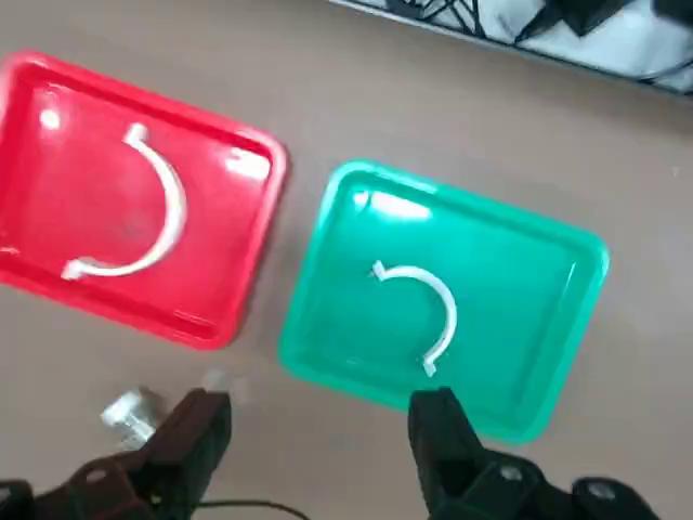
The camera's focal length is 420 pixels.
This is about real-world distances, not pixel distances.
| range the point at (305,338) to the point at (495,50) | 39.9 cm |
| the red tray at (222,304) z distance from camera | 51.1 cm |
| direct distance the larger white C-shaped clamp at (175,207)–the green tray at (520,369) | 46.2 cm |
